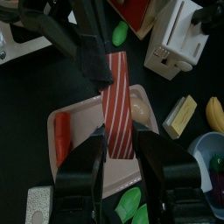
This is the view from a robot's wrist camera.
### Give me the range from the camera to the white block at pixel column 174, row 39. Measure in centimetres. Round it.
24

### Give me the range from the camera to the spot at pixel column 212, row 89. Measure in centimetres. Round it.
37

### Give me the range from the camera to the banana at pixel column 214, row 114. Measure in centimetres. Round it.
32

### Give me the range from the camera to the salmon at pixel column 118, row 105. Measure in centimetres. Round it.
12

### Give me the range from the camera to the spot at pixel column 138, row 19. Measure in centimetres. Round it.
33

